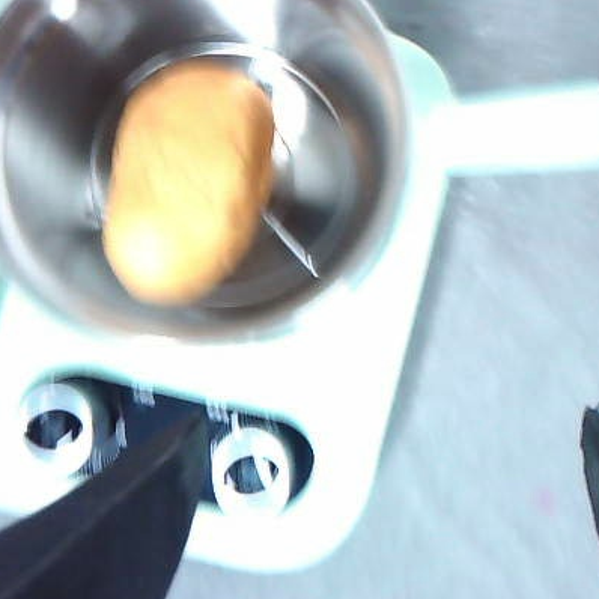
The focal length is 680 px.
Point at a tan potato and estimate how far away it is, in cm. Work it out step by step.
Pixel: (191, 181)
Endpoints: (174, 305), (207, 60)
Apparent span = sqrt((207 - 174)**2 + (305 - 60)**2) = 247 px
Physical span ~ 9.0 cm
Distance = focal length * physical span / apparent span = 680 * 9.0 / 247 = 24.8 cm
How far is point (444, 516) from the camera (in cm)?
36.4
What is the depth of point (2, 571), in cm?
7.4
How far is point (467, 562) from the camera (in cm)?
36.2
